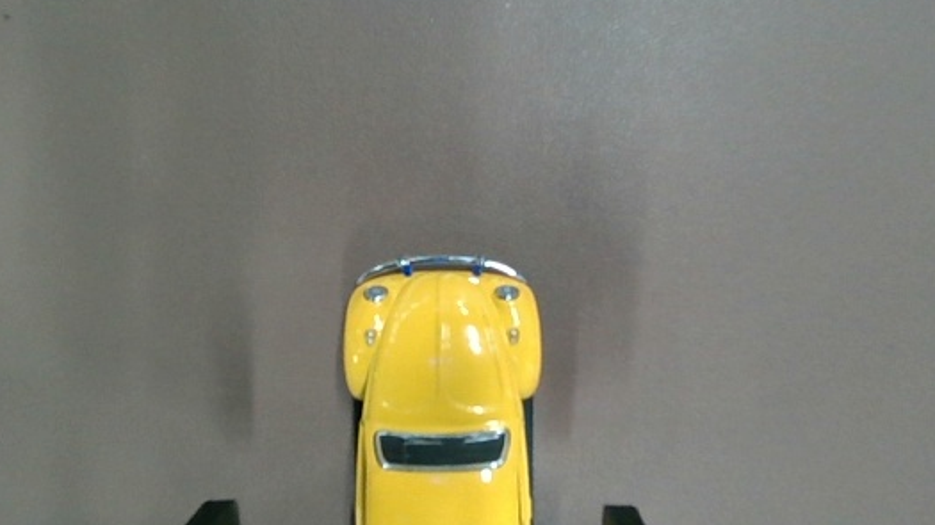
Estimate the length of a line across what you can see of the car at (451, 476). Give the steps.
True size: about 3.9 cm
Edge pixels: (357, 476), (531, 476)
Size in pixels = 531 - 357 = 174 px
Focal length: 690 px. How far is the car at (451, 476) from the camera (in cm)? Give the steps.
Distance = focal length * true size / size in pixels = 690 * 3.9 / 174 = 15.5 cm
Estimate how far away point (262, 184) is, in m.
0.177
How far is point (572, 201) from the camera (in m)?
0.180
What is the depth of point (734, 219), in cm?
18.1
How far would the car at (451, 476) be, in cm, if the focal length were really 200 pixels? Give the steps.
Distance = focal length * true size / size in pixels = 200 * 3.9 / 174 = 4.5 cm
